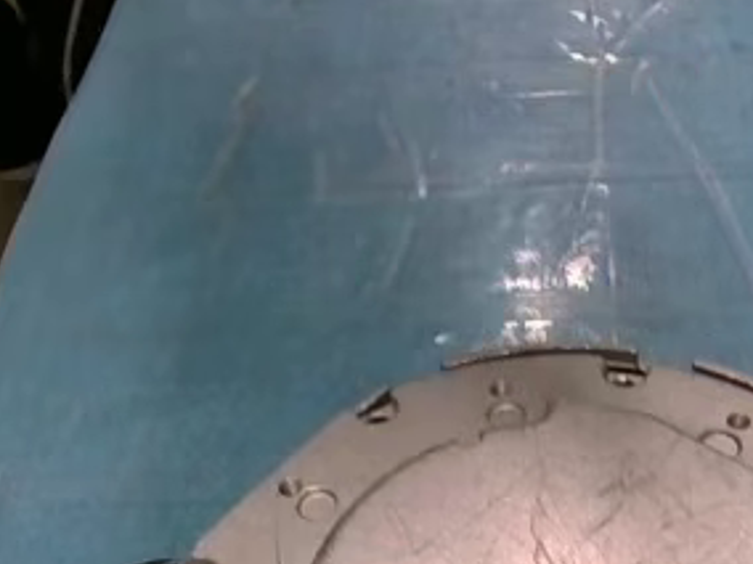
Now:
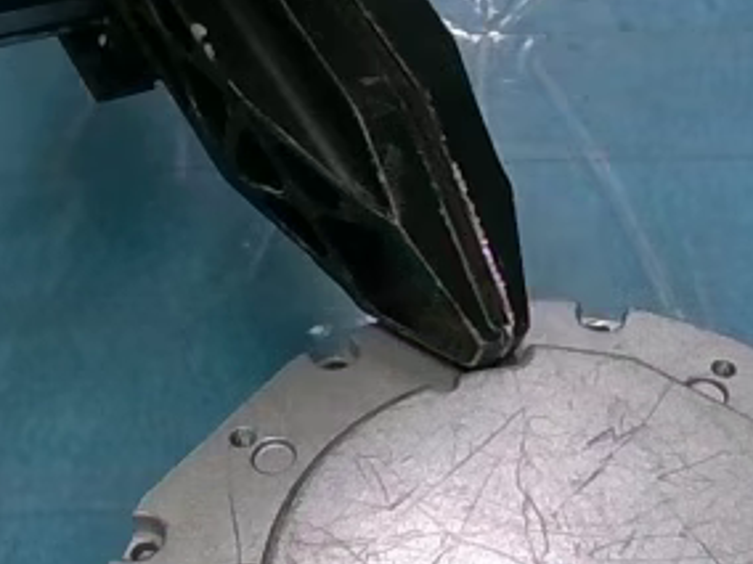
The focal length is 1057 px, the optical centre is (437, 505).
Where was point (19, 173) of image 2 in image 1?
[177, 195]
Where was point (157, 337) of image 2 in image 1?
[302, 345]
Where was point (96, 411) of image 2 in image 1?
[249, 412]
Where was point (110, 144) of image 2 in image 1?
[257, 168]
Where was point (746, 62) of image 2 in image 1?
out of view
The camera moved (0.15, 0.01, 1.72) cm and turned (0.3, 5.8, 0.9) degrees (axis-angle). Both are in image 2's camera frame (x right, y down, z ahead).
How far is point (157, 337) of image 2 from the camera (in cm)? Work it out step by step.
In image 1: (302, 345)
Lens distortion: small
Corrected for the turn = (302, 345) rotated by (-0.3, -5.8, -0.9) degrees = (189, 351)
Parallax in x = 189 − 157 = 32 px
Pixels from centre = 189 − 437 = -248 px
Depth = (focal length × move right − pixels from centre × move ahead) / parallax = (1057 × 0.15 − (-248) × 1.72) / 32 = (158.55 − (-426.56)) / 32 = 585.11 / 32 = 18.3 cm
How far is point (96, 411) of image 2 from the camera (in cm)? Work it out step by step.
In image 1: (249, 412)
Lens distortion: small
Corrected for the turn = (249, 412) rotated by (-0.3, -5.8, -0.9) degrees = (135, 419)
Parallax in x = 135 − 96 = 39 px
Pixels from centre = 135 − 437 = -302 px
Depth = (focal length × move right − pixels from centre × move ahead) / parallax = (1057 × 0.15 − (-302) × 1.72) / 39 = (158.55 − (-519.44)) / 39 = 677.99 / 39 = 17.4 cm
